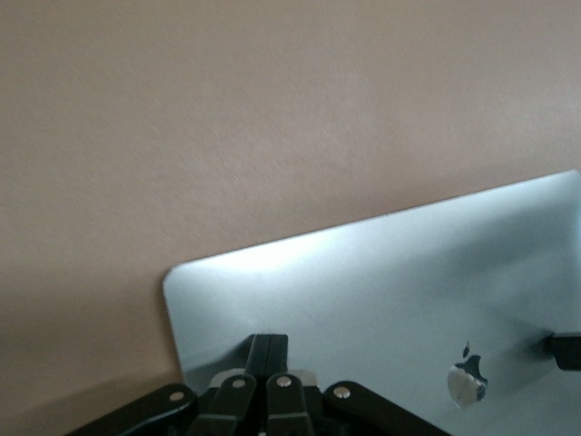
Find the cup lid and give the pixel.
cup lid not found
So how far is the spot at 398,94 from the spot at 566,291 in cm? Leave out the unit.
19.2
Do you have the lid in sight? Yes or no?
yes
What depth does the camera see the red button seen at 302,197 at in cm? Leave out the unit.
not in this picture
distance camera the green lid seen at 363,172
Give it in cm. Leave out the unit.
not found
